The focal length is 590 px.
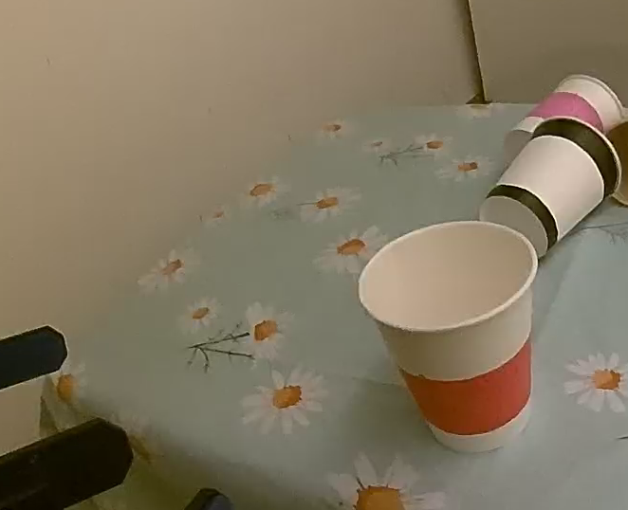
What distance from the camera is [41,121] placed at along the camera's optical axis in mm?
735

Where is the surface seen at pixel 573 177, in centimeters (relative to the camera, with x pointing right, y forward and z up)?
(16.6, 35.2, 5.4)

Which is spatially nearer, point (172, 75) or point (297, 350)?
point (297, 350)

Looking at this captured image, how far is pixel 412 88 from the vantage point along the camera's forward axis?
1488mm

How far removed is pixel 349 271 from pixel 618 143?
0.714 feet

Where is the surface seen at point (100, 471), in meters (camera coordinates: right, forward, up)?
(-0.058, 0.136, -0.052)

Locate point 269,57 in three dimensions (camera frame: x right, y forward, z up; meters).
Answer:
(-0.099, 1.079, 0.378)

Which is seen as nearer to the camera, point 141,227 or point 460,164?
point 460,164

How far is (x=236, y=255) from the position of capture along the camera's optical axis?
0.514 metres

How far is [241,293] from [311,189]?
167 mm

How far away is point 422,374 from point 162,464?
0.218m

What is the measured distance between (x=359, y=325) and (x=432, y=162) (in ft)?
0.782

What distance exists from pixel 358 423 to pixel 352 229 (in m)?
0.214

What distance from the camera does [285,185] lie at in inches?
24.06

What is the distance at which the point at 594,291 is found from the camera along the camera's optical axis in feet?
1.056

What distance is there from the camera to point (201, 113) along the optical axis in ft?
3.175

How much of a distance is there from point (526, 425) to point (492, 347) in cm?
7.0

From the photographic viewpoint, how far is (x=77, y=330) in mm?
810

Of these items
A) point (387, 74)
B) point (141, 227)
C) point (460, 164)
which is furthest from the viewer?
point (387, 74)

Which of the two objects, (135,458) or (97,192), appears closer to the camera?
(135,458)

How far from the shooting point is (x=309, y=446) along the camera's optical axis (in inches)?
11.68

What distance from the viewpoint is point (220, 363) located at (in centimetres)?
38.7

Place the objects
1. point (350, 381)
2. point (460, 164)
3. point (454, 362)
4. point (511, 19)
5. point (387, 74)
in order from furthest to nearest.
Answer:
point (511, 19) > point (387, 74) > point (460, 164) > point (350, 381) > point (454, 362)
